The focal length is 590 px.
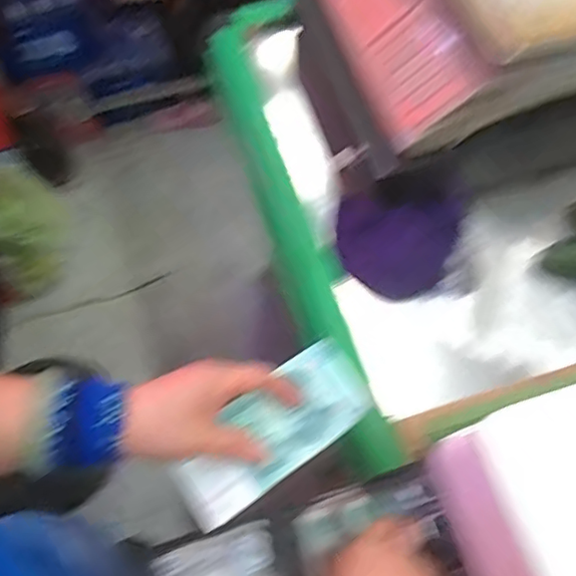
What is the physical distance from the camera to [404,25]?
64.8cm

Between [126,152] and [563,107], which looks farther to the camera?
[126,152]

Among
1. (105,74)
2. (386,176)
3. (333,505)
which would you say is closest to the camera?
(333,505)

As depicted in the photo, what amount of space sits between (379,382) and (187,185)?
3.734 ft

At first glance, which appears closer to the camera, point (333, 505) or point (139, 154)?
point (333, 505)

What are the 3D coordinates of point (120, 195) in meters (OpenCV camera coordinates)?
(-0.494, -0.274, 1.758)

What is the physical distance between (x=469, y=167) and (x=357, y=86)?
16.2 centimetres

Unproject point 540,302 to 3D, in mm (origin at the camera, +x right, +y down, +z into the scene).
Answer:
(306, 18, 722)

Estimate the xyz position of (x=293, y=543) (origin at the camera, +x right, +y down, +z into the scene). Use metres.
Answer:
(0.005, 0.216, 0.502)

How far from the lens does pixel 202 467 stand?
0.432 metres

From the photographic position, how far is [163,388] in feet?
1.337

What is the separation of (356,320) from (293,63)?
16.03 inches

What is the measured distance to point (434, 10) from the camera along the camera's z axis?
0.630m

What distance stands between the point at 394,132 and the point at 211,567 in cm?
45.6

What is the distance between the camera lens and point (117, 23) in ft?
5.444

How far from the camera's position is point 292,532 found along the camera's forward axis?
508 mm

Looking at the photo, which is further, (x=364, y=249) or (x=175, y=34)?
(x=175, y=34)

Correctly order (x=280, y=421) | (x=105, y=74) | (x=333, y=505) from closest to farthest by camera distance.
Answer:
(x=280, y=421) → (x=333, y=505) → (x=105, y=74)

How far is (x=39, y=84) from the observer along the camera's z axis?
5.302 ft

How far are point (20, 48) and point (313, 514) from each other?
1460 mm

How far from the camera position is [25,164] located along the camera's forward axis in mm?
1613

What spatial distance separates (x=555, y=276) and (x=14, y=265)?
124.8 centimetres

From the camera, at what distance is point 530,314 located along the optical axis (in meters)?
0.724
